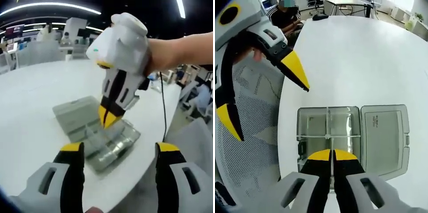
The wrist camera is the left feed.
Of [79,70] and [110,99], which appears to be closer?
[110,99]

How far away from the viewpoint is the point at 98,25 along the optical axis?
3.26 metres

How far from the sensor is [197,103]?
1.65 metres

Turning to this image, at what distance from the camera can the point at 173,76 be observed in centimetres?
112.3

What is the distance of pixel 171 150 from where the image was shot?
7.5 cm

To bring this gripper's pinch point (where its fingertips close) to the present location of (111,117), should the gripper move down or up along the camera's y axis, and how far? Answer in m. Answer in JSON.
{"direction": "up", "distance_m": 0.025}

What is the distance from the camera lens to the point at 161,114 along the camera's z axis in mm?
436

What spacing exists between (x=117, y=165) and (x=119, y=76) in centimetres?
21.3

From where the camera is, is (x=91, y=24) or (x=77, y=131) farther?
(x=91, y=24)

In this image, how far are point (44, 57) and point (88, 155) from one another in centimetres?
121.9

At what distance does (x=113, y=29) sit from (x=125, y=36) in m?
0.02

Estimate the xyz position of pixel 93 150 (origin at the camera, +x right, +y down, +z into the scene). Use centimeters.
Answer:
(-3.6, 11.9, 23.3)

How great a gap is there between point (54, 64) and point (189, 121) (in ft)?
10.32

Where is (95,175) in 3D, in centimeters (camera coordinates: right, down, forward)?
(-3.2, 16.3, 17.9)

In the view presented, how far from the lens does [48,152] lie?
193mm

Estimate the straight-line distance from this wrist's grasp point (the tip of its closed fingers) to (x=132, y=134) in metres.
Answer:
0.15

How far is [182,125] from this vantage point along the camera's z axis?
1648 millimetres

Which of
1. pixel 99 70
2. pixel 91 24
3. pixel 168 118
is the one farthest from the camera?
pixel 91 24

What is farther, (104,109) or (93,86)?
(93,86)

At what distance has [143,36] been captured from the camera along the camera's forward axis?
7.7 cm

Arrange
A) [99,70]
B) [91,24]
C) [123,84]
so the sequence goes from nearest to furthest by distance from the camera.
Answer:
1. [123,84]
2. [99,70]
3. [91,24]

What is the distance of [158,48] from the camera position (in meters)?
0.12

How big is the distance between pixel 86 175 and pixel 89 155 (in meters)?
0.06

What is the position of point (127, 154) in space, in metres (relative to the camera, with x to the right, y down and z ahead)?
(0.058, 0.138, 0.241)

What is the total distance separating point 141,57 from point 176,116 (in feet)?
8.17

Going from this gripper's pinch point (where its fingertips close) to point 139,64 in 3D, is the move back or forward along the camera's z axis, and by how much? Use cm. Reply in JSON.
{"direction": "back", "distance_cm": 2.2}

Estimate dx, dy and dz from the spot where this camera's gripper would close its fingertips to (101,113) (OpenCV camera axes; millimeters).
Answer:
(-23, -31, 72)
